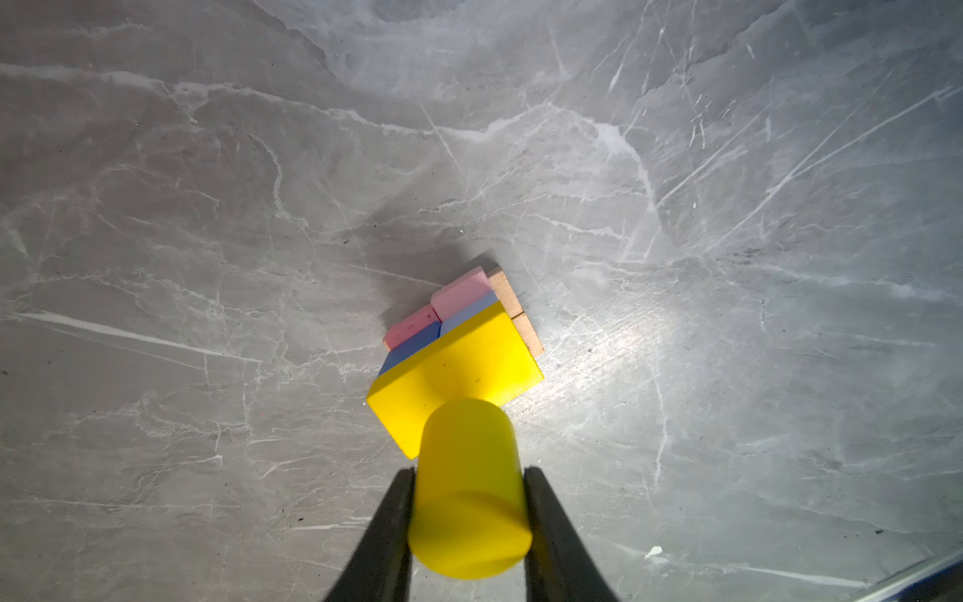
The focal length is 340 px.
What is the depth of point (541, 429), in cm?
21.5
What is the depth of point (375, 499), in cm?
22.5
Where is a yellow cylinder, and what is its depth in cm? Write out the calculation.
Pixel: (469, 534)
Opposite edges: (413, 498), (522, 481)
Size in pixels = sqrt((522 - 413)^2 + (498 - 481)^2) = 110 px
Real size ≈ 2.7 cm
Distance = focal length * real size / size in pixels = 340 * 2.7 / 110 = 8.3 cm
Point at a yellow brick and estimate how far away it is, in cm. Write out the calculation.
Pixel: (476, 364)
Opposite edges: (385, 427), (521, 339)
Size in pixels = sqrt((521 - 385)^2 + (427 - 339)^2) = 162 px
Real size ≈ 5.9 cm
Distance = focal length * real size / size in pixels = 340 * 5.9 / 162 = 12.4 cm
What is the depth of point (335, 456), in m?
0.217
